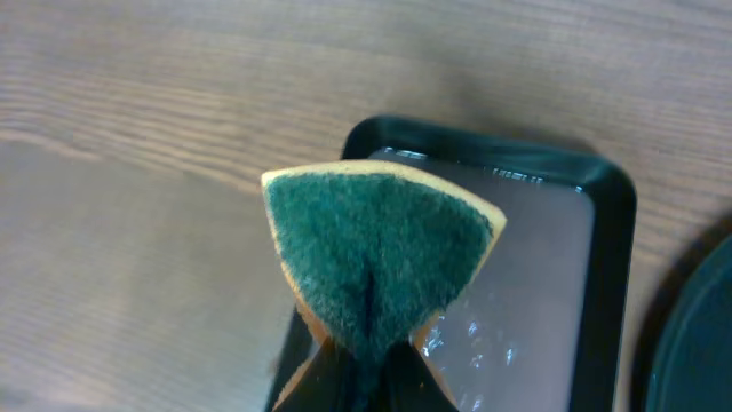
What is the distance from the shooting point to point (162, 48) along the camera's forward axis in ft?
1.152

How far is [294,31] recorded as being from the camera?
0.337 m

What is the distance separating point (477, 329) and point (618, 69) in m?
0.230

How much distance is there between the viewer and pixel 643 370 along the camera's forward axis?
23.0 centimetres

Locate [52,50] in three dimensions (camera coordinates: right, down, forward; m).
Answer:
(-0.317, -0.155, 0.367)

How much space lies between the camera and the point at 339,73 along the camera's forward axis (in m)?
0.320

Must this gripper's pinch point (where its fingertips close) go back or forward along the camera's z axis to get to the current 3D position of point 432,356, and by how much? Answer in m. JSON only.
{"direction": "forward", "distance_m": 0.154}

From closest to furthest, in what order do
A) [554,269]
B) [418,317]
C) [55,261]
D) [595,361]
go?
[418,317] → [595,361] → [554,269] → [55,261]

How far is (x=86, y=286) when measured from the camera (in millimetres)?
295

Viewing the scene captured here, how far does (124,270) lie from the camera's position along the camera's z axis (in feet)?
0.969

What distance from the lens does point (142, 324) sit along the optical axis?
282 mm

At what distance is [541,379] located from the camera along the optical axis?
238 millimetres

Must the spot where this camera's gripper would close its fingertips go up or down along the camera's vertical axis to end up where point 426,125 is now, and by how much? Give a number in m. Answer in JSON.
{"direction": "up", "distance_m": 0.089}

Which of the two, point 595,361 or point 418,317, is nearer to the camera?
point 418,317

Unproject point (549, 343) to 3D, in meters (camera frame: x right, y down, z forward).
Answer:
(0.119, 0.090, 0.243)

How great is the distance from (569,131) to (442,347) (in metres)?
0.187

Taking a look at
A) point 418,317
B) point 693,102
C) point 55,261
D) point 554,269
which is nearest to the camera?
point 418,317

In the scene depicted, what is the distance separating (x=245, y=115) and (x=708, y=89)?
36.5 cm

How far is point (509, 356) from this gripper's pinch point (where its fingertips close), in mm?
188

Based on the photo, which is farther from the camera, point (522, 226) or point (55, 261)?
point (55, 261)

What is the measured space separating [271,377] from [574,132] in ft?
0.941

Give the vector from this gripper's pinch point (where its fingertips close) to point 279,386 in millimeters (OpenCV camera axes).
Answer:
(-55, 78, 135)

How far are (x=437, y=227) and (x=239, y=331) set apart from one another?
0.775ft

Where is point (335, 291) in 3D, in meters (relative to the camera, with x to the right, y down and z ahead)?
(-0.007, 0.018, 0.079)

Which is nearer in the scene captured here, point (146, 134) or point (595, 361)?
point (595, 361)

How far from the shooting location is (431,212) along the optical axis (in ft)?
0.271

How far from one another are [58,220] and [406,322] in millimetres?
361
